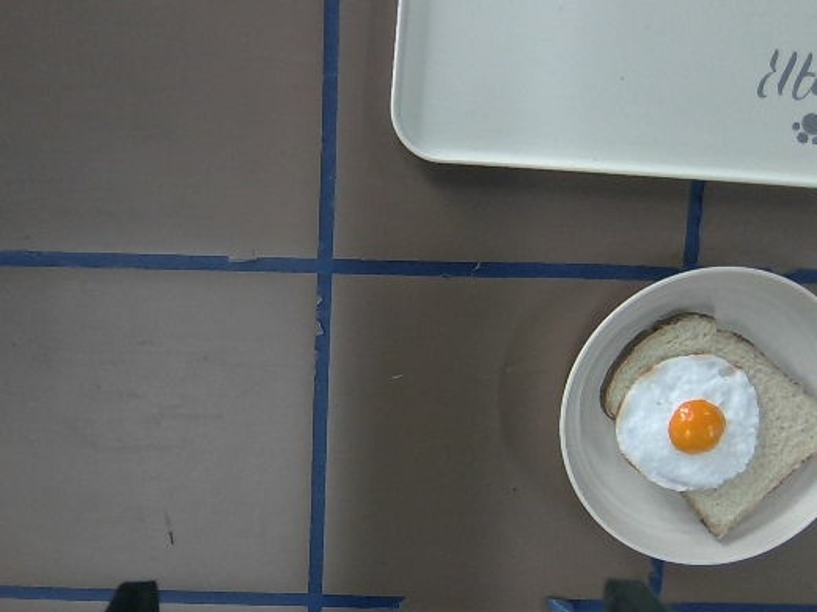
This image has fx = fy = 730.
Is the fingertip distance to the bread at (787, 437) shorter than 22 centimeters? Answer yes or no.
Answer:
no
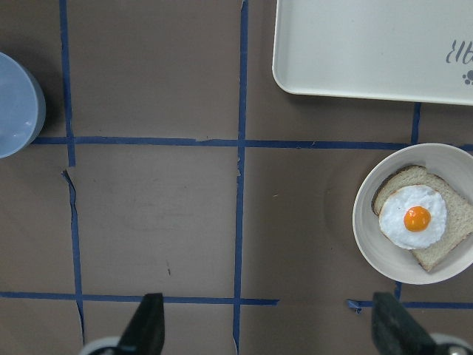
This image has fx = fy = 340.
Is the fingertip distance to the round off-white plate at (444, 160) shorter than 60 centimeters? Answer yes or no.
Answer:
yes
